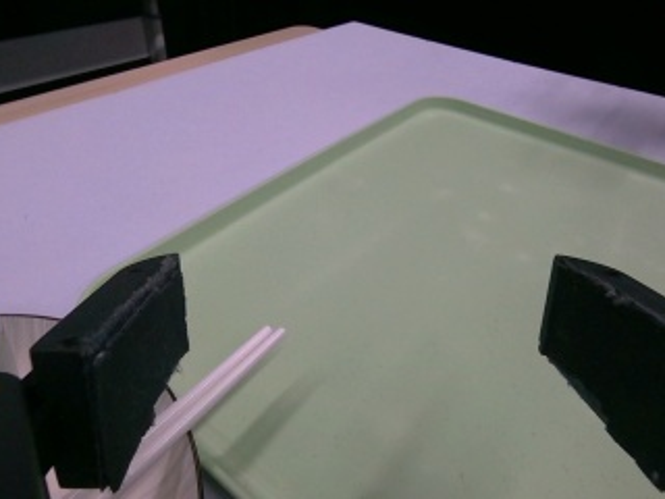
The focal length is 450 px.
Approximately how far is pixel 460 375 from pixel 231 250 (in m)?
0.142

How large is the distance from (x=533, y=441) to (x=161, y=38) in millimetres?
1946

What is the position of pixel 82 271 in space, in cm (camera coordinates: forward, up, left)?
(24.9, -1.2, 14.0)

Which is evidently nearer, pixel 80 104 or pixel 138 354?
pixel 138 354

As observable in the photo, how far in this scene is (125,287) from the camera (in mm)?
79

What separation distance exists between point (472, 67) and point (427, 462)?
0.506 metres

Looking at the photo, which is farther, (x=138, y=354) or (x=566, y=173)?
(x=566, y=173)

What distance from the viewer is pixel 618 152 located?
372 millimetres

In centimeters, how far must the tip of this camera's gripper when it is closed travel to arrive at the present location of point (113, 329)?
6.2

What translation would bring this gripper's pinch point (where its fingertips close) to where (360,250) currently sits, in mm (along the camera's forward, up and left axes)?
(157, 7, -9)

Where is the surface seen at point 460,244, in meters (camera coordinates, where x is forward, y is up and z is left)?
(0.281, 0.003, -0.079)

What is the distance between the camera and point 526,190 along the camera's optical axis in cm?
33.5

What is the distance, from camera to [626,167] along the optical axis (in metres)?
0.367

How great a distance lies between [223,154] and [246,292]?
16.1 cm

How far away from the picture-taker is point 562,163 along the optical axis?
1.223 ft

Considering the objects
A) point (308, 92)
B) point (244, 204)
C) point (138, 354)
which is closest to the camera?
point (138, 354)

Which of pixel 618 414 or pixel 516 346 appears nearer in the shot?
pixel 618 414

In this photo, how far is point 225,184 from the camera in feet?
1.067

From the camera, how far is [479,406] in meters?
0.196

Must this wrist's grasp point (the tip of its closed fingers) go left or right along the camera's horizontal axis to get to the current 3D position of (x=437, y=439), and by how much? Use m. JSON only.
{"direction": "right", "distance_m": 0.035}

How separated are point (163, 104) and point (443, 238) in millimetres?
297

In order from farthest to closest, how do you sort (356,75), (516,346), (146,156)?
1. (356,75)
2. (146,156)
3. (516,346)

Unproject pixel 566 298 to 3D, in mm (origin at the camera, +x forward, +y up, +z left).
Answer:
(90, -10, -46)

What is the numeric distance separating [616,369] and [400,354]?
0.141m

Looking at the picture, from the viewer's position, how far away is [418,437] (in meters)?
0.183

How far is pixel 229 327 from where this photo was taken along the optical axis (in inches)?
8.67

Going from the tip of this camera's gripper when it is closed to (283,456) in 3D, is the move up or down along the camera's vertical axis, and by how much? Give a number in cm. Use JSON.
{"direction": "down", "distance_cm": 7.2}
